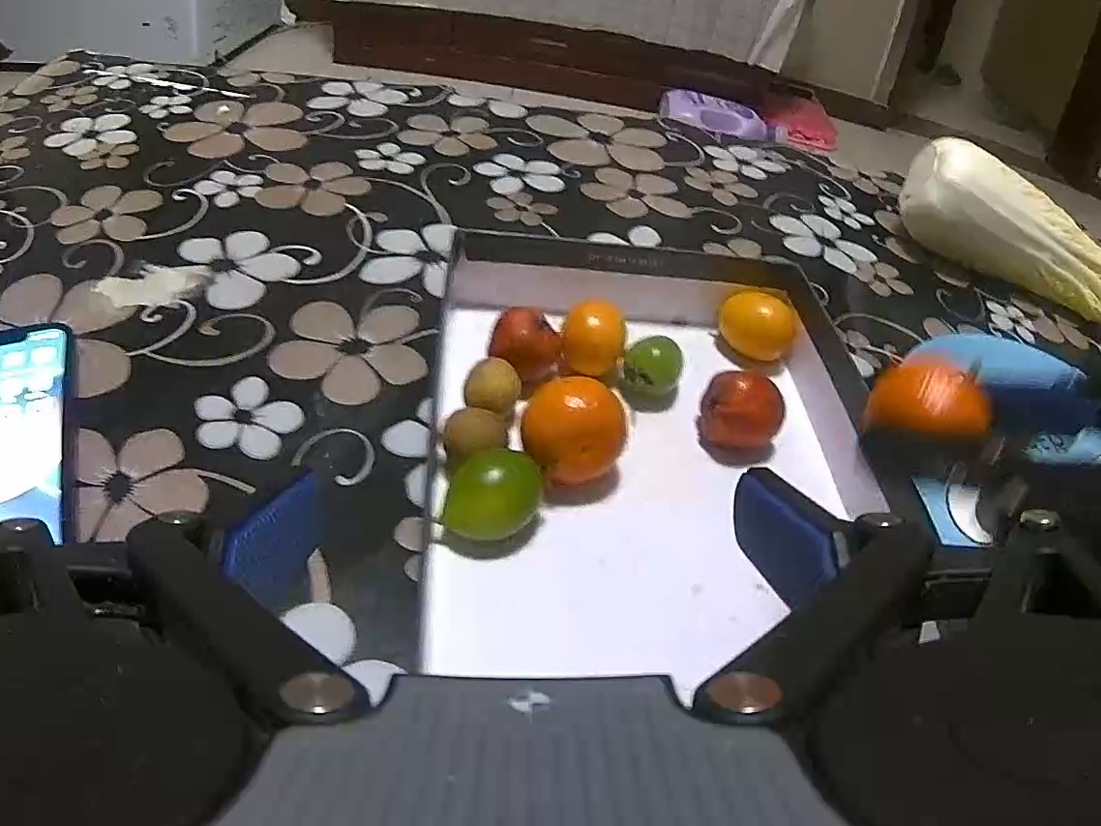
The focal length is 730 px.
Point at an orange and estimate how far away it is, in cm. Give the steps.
Pixel: (574, 420)
Edges: (540, 387), (607, 469)
Apparent size = √((607 − 540)² + (469 − 387)²) = 106 px
True size ≈ 3.9 cm
Distance = focal length × true size / apparent size = 730 × 3.9 / 106 = 26.9 cm
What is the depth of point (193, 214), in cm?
38.9
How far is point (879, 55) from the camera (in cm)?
203.0
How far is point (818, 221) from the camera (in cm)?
49.1
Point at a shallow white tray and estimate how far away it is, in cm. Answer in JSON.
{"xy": [633, 581], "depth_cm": 24.1}
